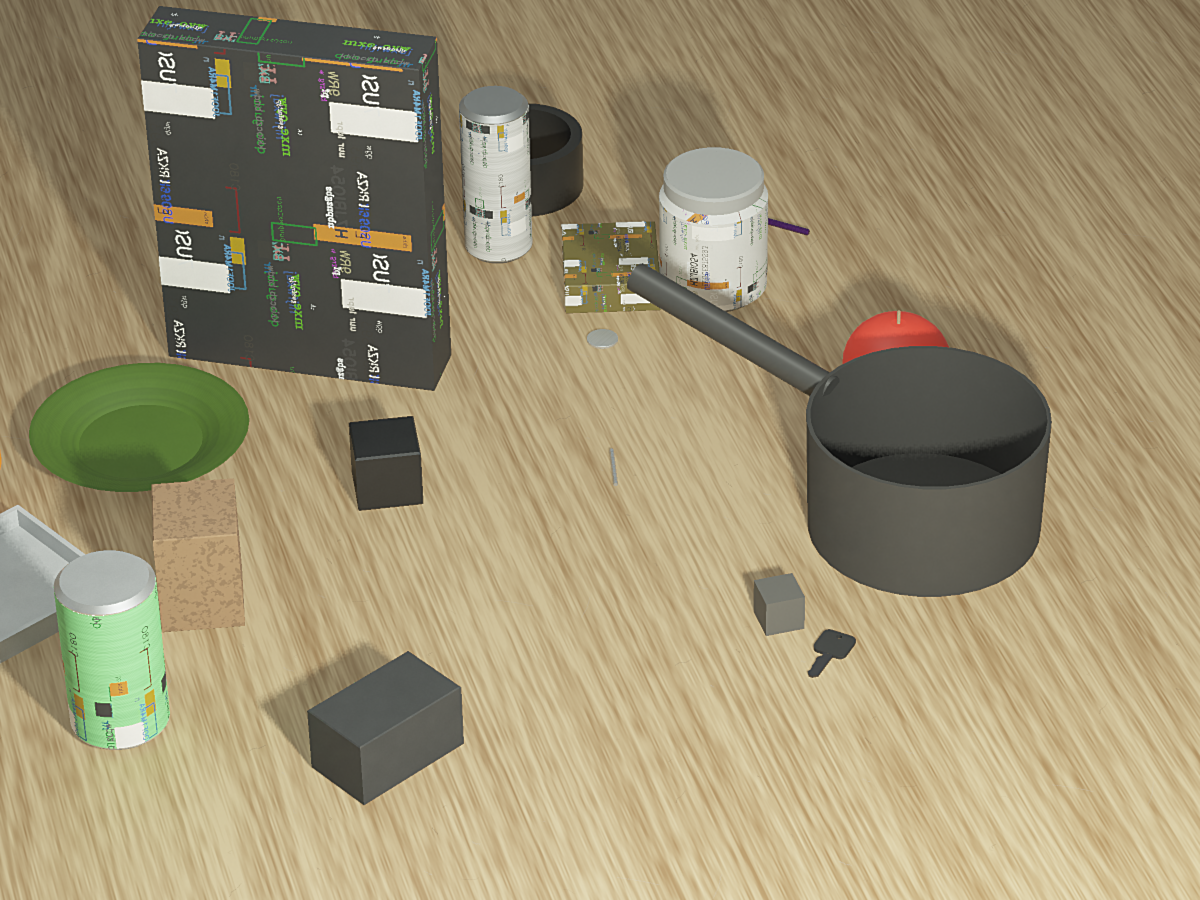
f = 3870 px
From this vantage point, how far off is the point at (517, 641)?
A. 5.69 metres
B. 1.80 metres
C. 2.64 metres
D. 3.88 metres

C. 2.64 metres

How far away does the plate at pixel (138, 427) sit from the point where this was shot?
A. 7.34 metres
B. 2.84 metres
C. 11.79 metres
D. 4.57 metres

B. 2.84 metres

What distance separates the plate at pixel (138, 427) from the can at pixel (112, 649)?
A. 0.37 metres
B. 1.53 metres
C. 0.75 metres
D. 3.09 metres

A. 0.37 metres

